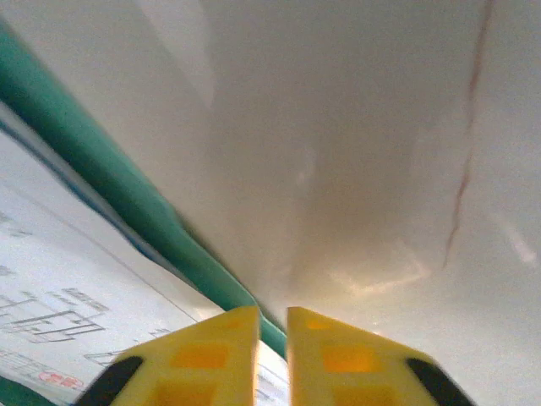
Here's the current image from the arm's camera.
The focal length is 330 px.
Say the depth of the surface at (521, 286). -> 2.9 in
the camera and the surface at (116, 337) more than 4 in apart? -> yes
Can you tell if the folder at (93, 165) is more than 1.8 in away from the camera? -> yes
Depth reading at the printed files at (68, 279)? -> 3.7 in
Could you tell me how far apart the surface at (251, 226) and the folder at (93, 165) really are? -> 1.3 in
